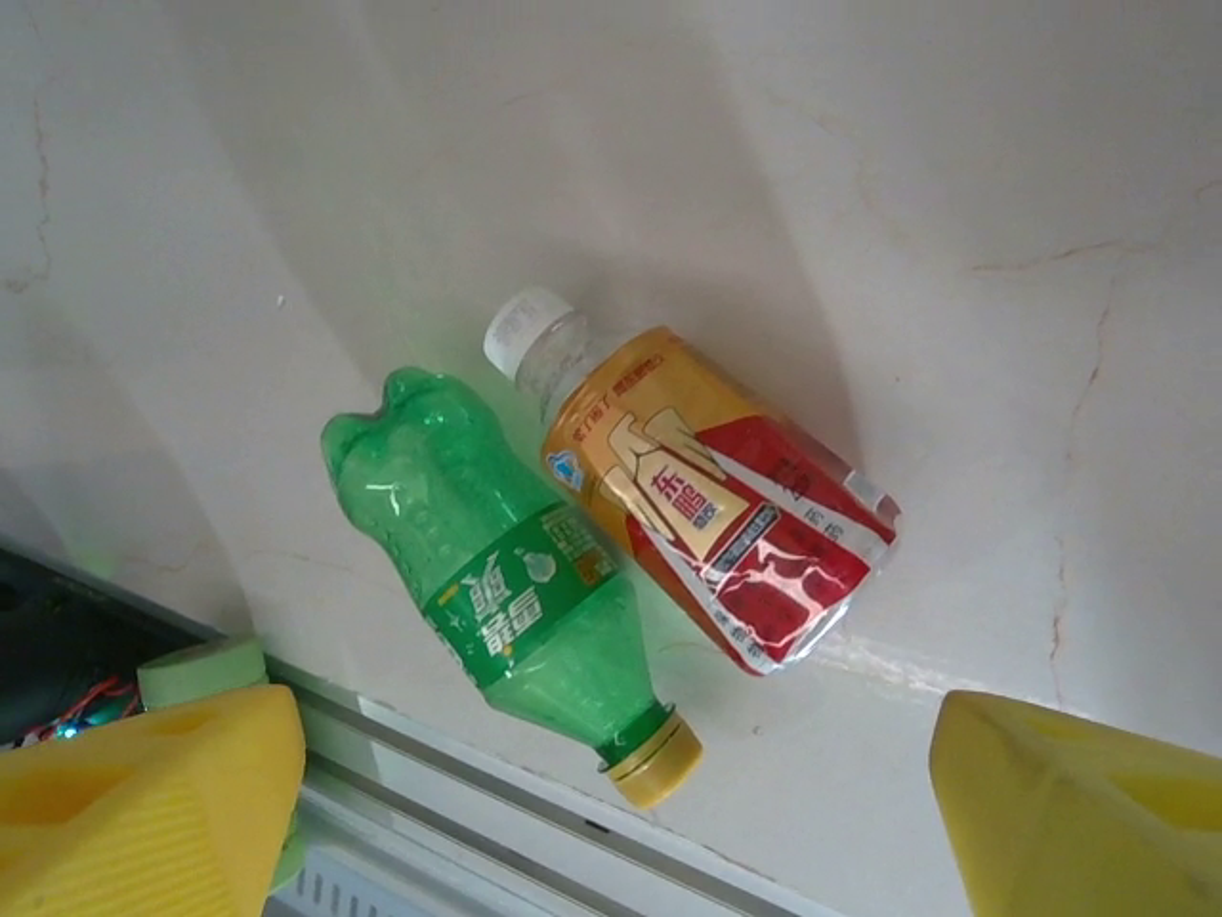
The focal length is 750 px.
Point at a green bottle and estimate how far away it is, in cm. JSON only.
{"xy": [503, 564], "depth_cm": 22.7}
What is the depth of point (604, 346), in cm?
23.7
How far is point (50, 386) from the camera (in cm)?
38.7
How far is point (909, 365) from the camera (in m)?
0.225
